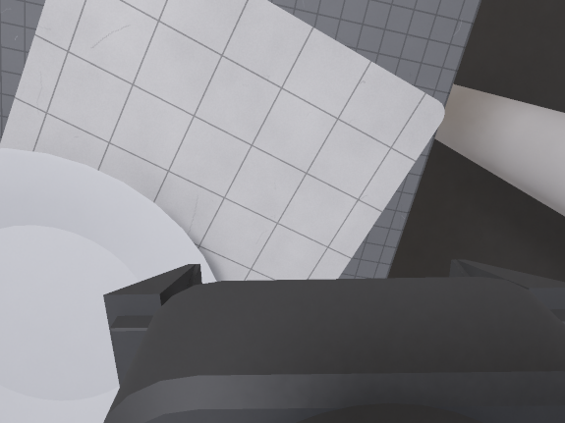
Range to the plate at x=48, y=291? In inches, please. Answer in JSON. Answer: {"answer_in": 10.6}
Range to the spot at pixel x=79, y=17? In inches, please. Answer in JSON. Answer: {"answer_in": 8.5}
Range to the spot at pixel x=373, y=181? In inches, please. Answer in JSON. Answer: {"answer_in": 10.1}
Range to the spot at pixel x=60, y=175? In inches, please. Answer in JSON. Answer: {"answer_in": 9.0}
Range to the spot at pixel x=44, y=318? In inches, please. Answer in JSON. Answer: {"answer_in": 10.8}
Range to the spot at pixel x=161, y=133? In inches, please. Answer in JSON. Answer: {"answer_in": 9.4}
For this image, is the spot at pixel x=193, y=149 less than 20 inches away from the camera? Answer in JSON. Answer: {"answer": true}
